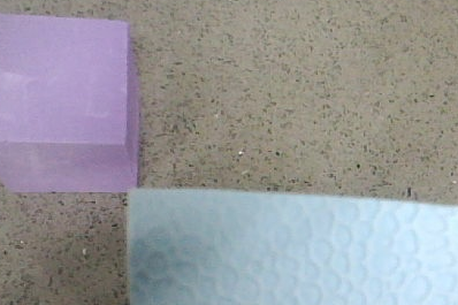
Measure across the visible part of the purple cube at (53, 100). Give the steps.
Actual size ~ 8.0 cm
Opposite edges: (53, 16), (53, 191)
Size in the image = 191 - 16 = 175 px
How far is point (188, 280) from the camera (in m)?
0.093
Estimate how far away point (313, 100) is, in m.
0.324
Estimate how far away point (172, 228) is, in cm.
9.3
